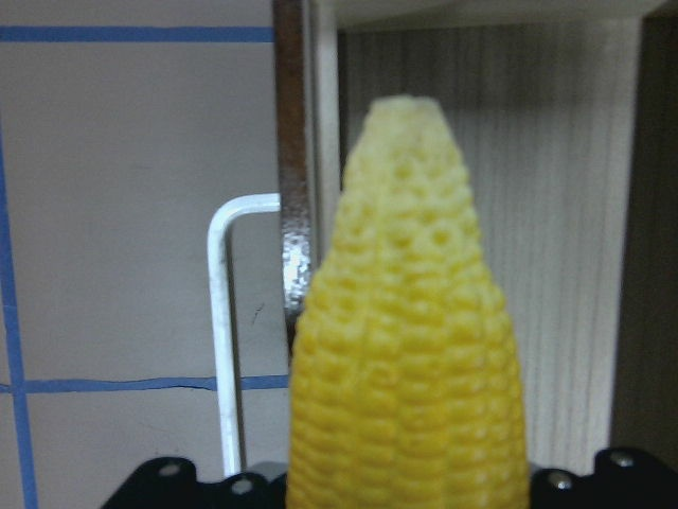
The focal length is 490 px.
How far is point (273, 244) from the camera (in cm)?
35.4
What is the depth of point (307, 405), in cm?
10.2
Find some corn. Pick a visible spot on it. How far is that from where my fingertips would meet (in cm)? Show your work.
Where the fingertips would meet: at (379, 432), depth ≈ 16.0 cm
Corn: at (408, 398), depth ≈ 9.4 cm
Forward = object depth − fingertip depth = 9.4 − 16.0 = -6.6 cm
Right of the fingertips ≈ 0.0 cm
Down from the fingertips ≈ -3.0 cm
Straight-line distance = √(forward² + right² + down²) = √((-6.6)² + 0.0² + (-3.0)²) = 7.2 cm
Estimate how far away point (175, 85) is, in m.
0.333
